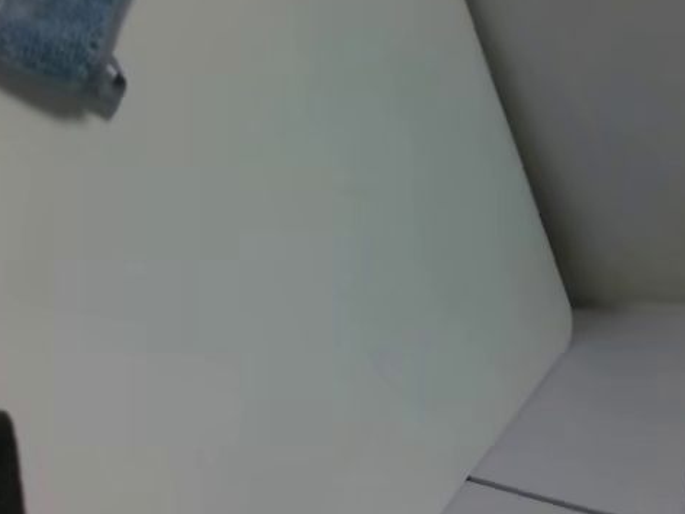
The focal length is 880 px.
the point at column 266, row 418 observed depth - 0.479 m
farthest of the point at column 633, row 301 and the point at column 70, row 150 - the point at column 633, row 301
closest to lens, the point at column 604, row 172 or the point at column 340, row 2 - the point at column 340, row 2
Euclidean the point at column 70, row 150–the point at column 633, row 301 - 0.464 m
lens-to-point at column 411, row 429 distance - 0.564 m
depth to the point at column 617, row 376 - 0.642 m
